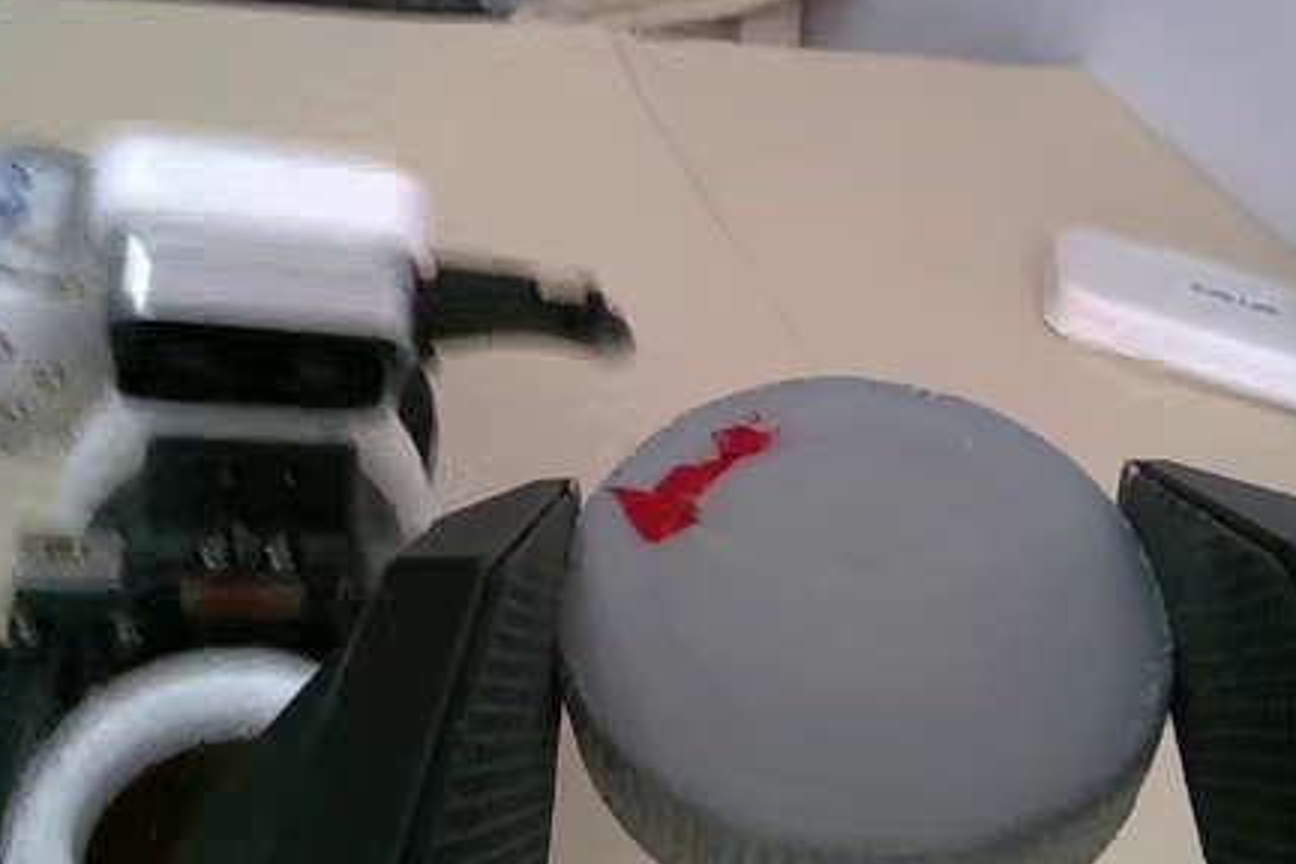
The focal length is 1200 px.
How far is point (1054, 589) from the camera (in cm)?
9.4
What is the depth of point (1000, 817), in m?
0.079
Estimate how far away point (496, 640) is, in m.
0.075
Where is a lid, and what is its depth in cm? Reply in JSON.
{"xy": [859, 637], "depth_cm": 8.9}
